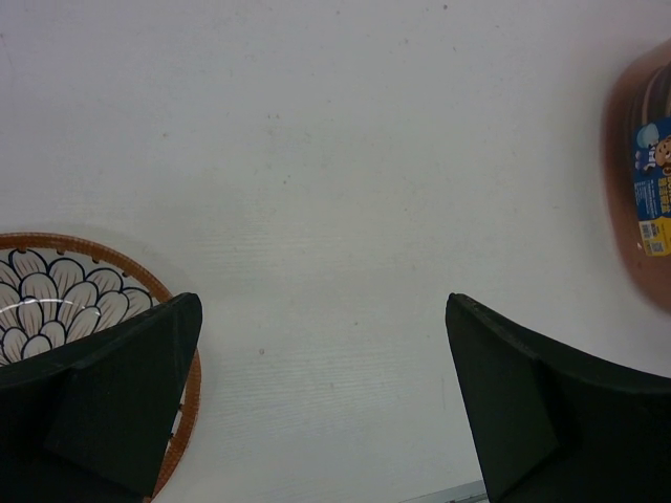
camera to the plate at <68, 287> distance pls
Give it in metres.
0.269 m
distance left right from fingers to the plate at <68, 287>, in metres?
left 0.173 m
